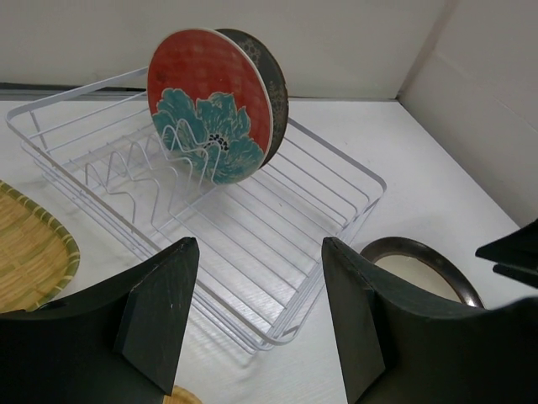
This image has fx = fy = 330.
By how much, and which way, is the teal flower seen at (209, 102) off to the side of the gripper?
Left by 7.8 centimeters.
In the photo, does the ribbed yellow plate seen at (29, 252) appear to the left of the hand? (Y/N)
Y.
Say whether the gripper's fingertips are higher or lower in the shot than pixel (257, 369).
Higher.
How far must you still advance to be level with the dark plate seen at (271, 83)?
29.6 centimeters.
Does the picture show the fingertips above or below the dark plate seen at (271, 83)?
Below.
